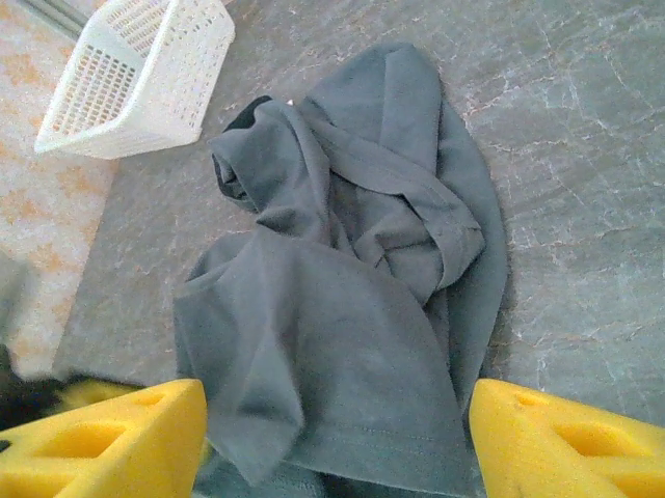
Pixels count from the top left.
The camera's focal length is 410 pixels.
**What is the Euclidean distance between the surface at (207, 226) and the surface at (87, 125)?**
I get 40.2 centimeters.

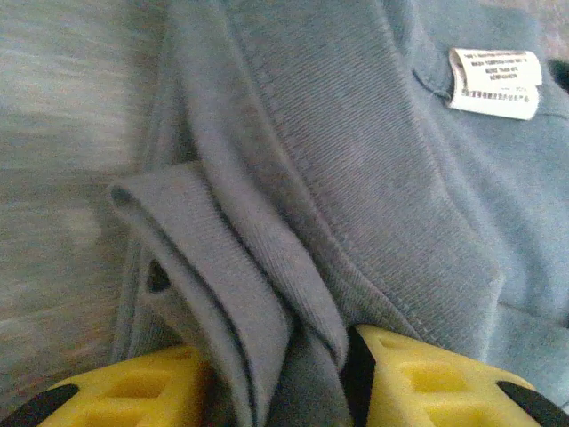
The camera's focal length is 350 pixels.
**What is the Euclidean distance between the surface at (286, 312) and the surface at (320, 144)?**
I get 4.1 centimeters.

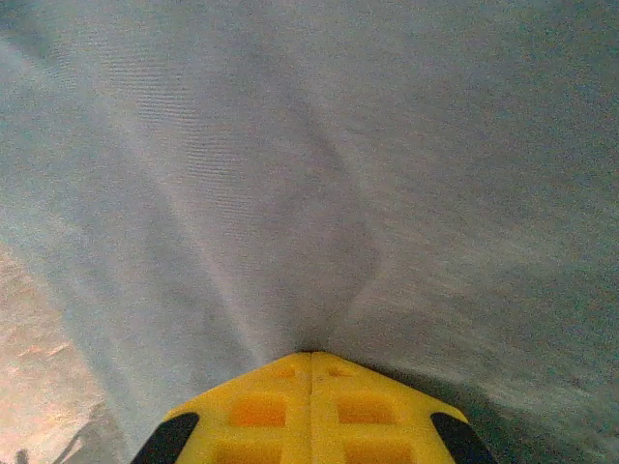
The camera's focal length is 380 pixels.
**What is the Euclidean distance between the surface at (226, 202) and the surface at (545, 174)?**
I get 7.5 centimeters.

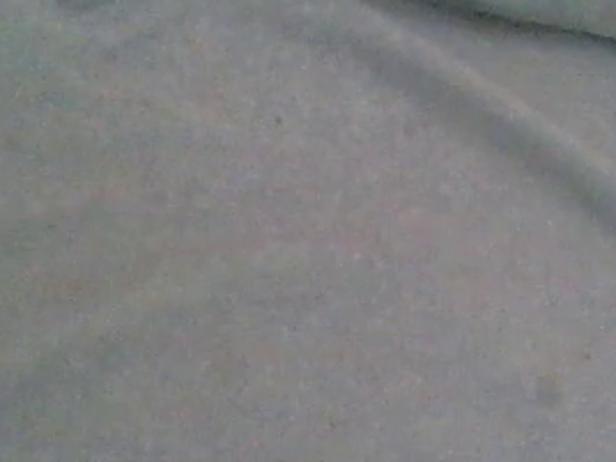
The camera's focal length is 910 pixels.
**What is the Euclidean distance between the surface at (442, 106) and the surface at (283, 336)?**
I get 8.9 centimeters.

